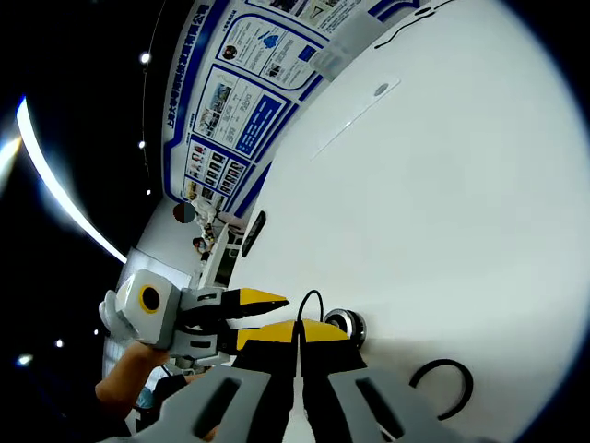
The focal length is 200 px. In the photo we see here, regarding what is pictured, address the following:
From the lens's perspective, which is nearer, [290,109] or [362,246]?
[362,246]

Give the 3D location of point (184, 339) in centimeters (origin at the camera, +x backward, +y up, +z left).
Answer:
(-15.0, -11.2, 11.5)

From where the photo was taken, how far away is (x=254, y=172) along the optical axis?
2783 millimetres

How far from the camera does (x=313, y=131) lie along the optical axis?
55.2 centimetres

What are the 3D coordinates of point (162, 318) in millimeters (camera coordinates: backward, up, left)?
(-142, -88, 132)

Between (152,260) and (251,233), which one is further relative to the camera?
(152,260)

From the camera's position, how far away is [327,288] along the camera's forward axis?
21.0 cm

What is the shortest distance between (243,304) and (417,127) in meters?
0.27

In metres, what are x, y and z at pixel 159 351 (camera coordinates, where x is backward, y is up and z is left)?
(-0.141, -0.135, 0.154)

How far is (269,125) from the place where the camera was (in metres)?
2.11

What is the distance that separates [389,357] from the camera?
0.356 feet

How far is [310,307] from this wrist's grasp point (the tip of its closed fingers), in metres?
0.10

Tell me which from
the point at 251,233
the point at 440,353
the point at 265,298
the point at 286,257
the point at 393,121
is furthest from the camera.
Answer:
the point at 251,233

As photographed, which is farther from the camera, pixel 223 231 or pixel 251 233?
pixel 223 231

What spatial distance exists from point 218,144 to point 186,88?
0.97m

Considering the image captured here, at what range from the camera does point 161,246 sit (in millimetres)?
3463

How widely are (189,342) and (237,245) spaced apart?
195.7 cm

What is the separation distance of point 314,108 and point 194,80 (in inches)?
77.82

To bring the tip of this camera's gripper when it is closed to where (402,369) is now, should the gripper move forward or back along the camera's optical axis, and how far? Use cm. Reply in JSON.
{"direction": "back", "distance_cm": 3.1}

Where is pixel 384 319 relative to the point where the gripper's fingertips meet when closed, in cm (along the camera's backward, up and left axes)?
(-0.5, -0.9, -6.3)

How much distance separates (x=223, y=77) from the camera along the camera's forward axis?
5.096 ft

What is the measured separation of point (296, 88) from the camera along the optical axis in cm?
166.9

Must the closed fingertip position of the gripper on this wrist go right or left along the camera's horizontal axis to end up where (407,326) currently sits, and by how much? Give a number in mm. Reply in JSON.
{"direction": "right", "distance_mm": 74}

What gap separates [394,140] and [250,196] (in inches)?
127.07

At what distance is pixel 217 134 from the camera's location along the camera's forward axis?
225.9cm

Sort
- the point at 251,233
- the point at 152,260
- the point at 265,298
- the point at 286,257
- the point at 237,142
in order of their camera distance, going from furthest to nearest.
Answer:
the point at 152,260
the point at 237,142
the point at 251,233
the point at 286,257
the point at 265,298

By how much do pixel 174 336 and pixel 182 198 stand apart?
14.053 ft
